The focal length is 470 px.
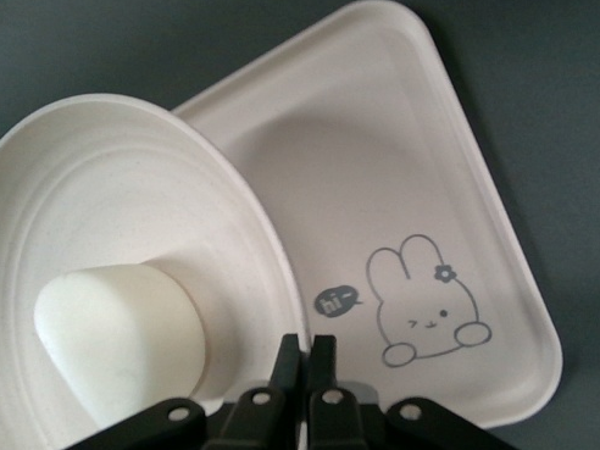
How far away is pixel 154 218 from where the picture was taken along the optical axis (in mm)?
188

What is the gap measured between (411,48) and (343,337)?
159 mm

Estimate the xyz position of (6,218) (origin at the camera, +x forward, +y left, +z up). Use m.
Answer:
(0.204, 0.122, 0.003)

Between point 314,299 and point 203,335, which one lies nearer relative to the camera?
point 203,335

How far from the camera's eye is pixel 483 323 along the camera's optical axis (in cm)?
22.9

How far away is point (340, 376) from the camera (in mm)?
267

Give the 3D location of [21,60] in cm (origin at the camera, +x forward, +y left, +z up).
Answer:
(37.2, 21.6, 12.8)

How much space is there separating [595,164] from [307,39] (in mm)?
160

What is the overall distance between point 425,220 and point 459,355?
70 mm

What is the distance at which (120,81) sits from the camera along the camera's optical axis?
0.327 m

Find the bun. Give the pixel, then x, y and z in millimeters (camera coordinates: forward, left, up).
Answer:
(120, 340), at (156, 57, -37)

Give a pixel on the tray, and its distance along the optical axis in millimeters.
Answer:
[426, 154], 236 millimeters

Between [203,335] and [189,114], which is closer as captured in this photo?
[203,335]

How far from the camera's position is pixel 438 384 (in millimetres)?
242

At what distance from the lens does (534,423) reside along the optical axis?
0.745 feet

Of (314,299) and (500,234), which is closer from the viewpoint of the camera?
(500,234)

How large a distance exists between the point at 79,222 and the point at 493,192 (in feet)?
0.608

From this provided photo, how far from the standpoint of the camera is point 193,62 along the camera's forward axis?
0.983 feet

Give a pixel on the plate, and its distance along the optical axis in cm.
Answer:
(84, 177), 19.2 cm

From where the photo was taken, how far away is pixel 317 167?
0.868 feet
